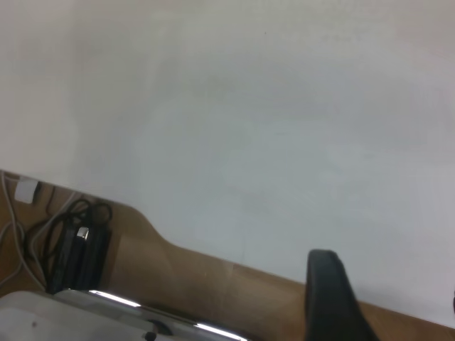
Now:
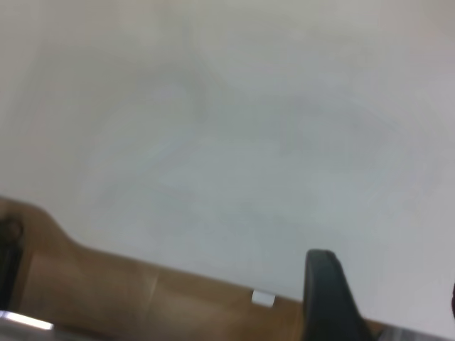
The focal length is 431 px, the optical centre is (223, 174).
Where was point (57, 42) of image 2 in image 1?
[147, 48]
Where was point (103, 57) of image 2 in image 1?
[190, 62]
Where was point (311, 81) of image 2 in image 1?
[404, 78]
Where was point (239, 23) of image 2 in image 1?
[326, 20]
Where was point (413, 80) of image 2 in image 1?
out of view
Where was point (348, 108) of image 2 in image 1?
[447, 106]
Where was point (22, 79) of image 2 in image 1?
[116, 86]
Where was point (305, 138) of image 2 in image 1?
[397, 139]
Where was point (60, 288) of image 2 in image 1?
[145, 268]
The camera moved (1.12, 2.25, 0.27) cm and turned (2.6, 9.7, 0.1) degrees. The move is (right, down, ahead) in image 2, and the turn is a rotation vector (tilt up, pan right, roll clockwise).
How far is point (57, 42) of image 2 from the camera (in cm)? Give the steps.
Same point in image 1: (147, 48)
Lens distortion: small
Without the rotation = (147, 48) rotated by (-2.6, -9.7, -0.1) degrees = (70, 64)
Disparity in y = 64 - 42 = 22 px
Pixels from centre = 64 - 174 = -110 px
Depth = (focal length × move down - pixels from centre × move ahead) / disparity = (431 × 2.25 - (-110) × 0.27) / 22 = (969.75 - (-29.7)) / 22 = 999.45 / 22 = 45.4 cm
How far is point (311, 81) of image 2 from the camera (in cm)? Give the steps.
Same point in image 1: (404, 78)
Lens distortion: small
Without the rotation = (404, 78) rotated by (-2.6, -9.7, -0.1) degrees = (322, 103)
Disparity in y = 103 - 81 = 22 px
Pixels from centre = 103 - 174 = -71 px
Depth = (focal length × move down - pixels from centre × move ahead) / disparity = (431 × 2.25 - (-71) × 0.27) / 22 = (969.75 - (-19.17)) / 22 = 988.92 / 22 = 45.0 cm
